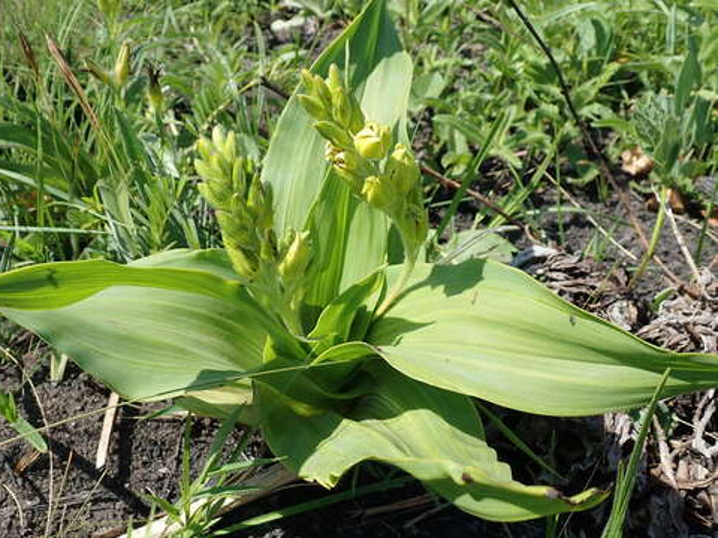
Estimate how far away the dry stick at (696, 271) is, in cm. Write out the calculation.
Edge pixels: (670, 209), (708, 299)
Physical size: about 6.2 cm
Size in the image = sqrt((708 - 670)^2 + (299 - 209)^2) = 98 px
Focal length: about 1290 px
Depth = focal length * physical size / size in the image = 1290 * 6.2 / 98 = 81.6 cm
